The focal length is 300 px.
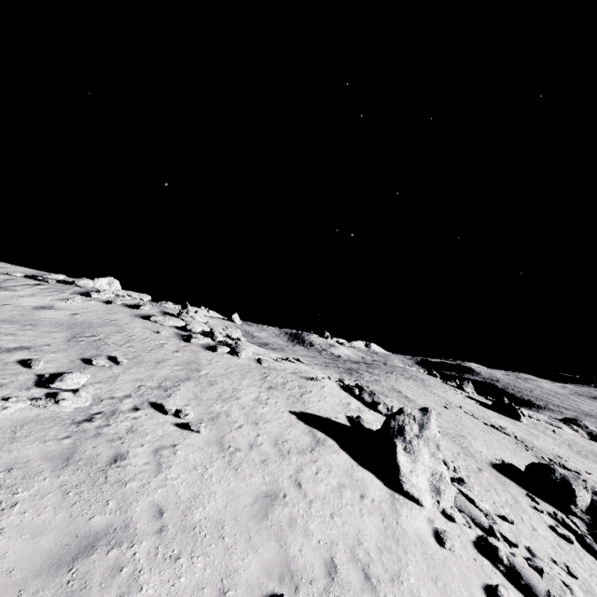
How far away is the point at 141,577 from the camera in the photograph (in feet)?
17.7

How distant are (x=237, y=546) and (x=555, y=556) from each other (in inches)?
557

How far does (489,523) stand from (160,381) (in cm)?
1419

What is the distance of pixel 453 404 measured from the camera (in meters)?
38.7

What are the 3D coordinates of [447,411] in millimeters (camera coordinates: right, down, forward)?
(15825, 12055, 31750)

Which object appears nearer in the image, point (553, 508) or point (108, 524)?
point (108, 524)

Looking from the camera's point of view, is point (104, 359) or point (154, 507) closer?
point (154, 507)

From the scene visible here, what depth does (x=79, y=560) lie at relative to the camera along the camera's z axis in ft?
17.5

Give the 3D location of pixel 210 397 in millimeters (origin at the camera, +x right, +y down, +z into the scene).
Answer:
(-3682, 4150, 12469)

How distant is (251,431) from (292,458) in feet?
6.00

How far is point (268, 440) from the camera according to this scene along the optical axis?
10.9 metres

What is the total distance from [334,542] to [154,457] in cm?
533

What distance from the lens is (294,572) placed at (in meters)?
6.53

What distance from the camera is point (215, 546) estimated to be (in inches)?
255

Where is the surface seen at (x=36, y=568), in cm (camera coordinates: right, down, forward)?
(-440, 454, 502)

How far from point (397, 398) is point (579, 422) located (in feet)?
207

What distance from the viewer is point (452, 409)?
34188mm

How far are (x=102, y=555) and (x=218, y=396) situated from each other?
287 inches

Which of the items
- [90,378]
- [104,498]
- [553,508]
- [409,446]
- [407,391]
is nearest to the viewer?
[104,498]

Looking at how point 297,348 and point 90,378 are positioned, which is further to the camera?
point 297,348

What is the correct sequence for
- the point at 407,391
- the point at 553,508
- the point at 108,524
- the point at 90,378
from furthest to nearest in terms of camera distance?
the point at 407,391 → the point at 553,508 → the point at 90,378 → the point at 108,524

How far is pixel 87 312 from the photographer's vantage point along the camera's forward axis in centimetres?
1666

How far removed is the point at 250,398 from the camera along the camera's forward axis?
13586 mm
